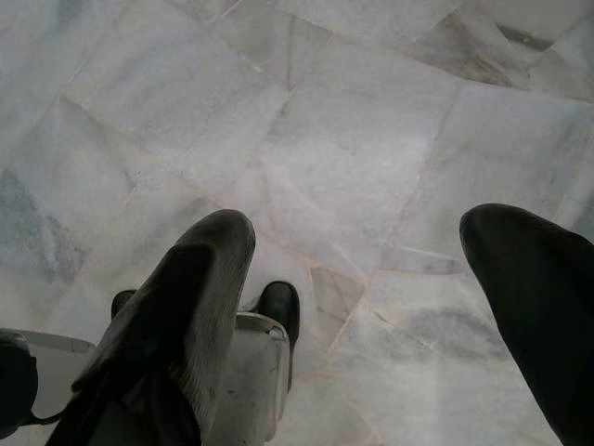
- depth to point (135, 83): 0.713 metres
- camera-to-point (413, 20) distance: 0.687 metres
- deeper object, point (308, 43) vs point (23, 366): point (308, 43)
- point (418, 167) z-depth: 0.660 metres
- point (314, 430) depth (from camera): 0.628 metres
